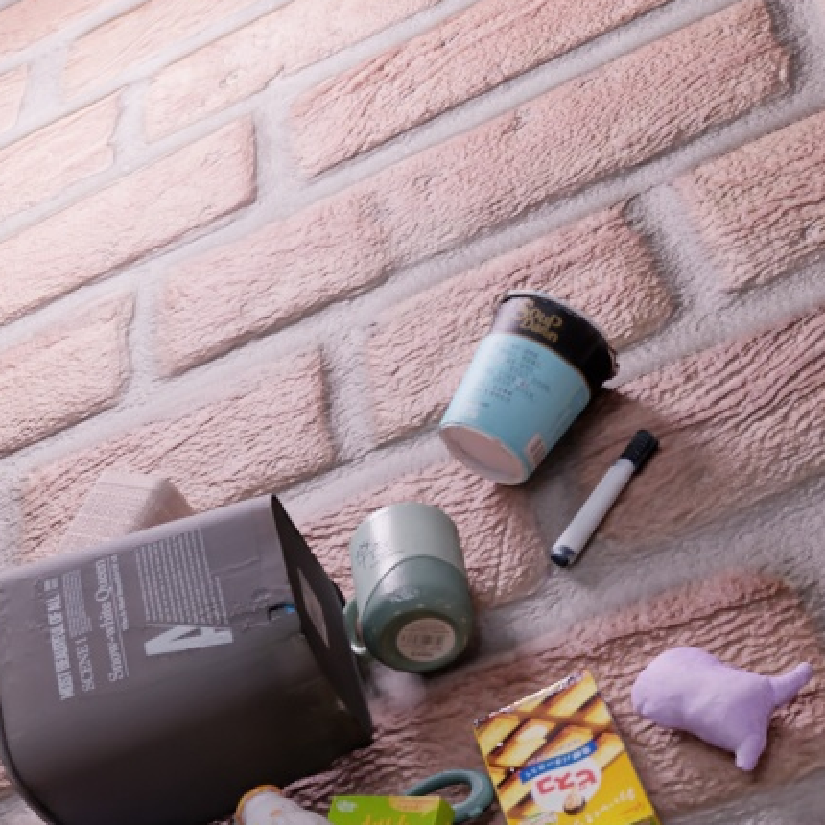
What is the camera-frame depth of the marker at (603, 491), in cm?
129.3
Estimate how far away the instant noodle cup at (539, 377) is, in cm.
135.7
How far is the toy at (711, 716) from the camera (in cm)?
111.4
